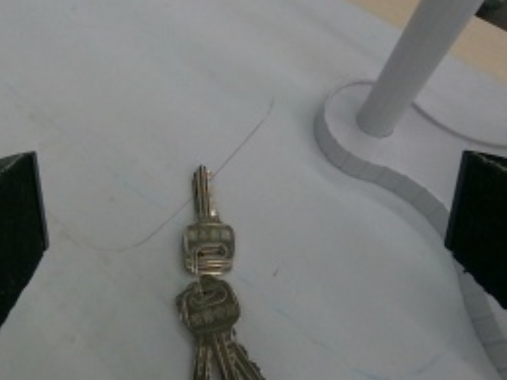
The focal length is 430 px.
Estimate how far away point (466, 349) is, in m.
0.185
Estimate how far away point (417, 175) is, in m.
0.214
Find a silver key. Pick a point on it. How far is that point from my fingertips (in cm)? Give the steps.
Where the fingertips would meet: pixel (232, 175), depth ≈ 11.2 cm
Silver key: pixel (210, 234), depth ≈ 20.2 cm
Ahead = object depth − fingertip depth = 20.2 − 11.2 = 9.0 cm
Right of the fingertips ≈ -0.3 cm
Down from the fingertips ≈ 3.3 cm
Distance = √(ahead² + right² + down²) = √(9.0² + (-0.3)² + 3.3²) = 9.6 cm
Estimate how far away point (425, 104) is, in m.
0.247
